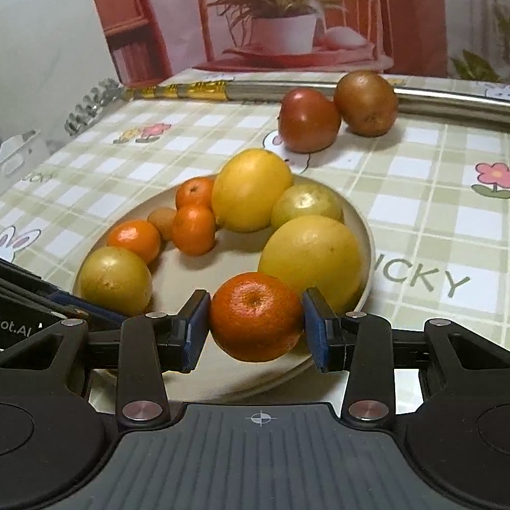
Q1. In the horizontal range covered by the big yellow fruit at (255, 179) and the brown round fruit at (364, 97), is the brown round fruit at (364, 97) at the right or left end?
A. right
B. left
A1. A.

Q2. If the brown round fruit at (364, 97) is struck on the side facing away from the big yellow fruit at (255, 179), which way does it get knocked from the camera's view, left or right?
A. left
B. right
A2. A.

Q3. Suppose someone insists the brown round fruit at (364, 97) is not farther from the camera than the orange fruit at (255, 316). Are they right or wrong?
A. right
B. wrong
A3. B.

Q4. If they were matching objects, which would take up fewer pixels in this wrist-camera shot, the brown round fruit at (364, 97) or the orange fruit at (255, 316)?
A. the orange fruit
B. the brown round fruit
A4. B.

